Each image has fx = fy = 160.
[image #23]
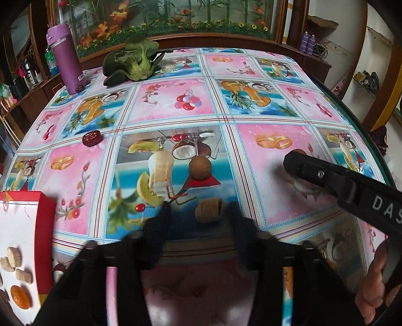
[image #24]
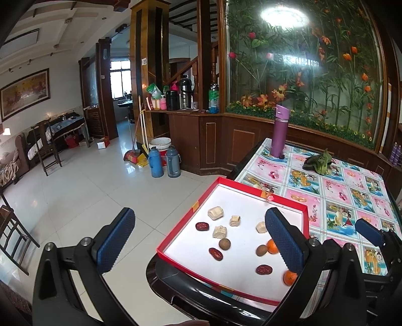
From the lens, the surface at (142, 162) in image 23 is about 15.6 centimetres away.
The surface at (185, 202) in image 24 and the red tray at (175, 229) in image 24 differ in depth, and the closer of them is the red tray at (175, 229) in image 24.
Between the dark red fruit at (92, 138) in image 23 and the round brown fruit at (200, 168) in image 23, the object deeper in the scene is the dark red fruit.
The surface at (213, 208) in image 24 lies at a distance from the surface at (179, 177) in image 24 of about 150.9 centimetres.
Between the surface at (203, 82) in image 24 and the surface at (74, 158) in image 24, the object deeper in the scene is the surface at (74, 158) in image 24.
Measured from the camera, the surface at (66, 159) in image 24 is 232.6 centimetres away.
